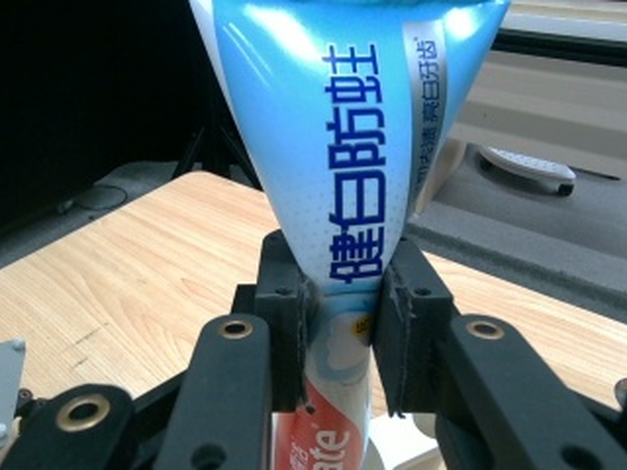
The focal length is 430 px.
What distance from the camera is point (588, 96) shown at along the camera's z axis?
117.1cm

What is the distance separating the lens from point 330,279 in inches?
3.30

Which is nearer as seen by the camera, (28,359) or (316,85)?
(316,85)

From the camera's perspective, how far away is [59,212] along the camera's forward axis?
1.594 metres

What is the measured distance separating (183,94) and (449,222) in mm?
1111

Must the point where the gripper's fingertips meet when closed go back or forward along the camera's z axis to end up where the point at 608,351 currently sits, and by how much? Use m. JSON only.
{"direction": "forward", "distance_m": 0.248}

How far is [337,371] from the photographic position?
0.093 metres

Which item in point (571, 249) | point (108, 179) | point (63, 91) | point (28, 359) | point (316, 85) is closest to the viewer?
point (316, 85)

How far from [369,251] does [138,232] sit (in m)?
0.447

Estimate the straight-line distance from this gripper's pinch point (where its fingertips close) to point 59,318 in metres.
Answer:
0.347

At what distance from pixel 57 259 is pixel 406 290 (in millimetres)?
453

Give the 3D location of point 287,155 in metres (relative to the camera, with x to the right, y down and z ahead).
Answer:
(-0.005, -0.014, 0.074)

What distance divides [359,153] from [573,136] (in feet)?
4.631

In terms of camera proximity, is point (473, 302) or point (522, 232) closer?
point (473, 302)

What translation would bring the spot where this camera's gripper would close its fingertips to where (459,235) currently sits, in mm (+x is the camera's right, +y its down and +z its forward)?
(506, -3, 1401)

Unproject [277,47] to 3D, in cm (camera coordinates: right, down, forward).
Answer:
(-0.6, -3.0, 6.9)

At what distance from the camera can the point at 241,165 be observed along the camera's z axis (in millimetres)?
1539

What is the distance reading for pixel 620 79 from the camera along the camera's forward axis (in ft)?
3.655

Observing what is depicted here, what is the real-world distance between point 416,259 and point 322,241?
0.071 ft

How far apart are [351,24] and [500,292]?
396 millimetres

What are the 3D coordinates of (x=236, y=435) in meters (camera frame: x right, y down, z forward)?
(-0.009, 0.024, 0.050)

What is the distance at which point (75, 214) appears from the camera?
1590mm

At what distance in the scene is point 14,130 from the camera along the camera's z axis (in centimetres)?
116.7

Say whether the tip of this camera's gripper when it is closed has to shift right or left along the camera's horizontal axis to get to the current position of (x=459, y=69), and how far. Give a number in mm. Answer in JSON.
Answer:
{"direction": "right", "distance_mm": 20}

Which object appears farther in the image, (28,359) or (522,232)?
(522,232)

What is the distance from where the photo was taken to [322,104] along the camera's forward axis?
0.070 metres

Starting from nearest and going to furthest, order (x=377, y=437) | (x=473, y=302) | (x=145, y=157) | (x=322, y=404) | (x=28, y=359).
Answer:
(x=322, y=404) < (x=377, y=437) < (x=28, y=359) < (x=473, y=302) < (x=145, y=157)
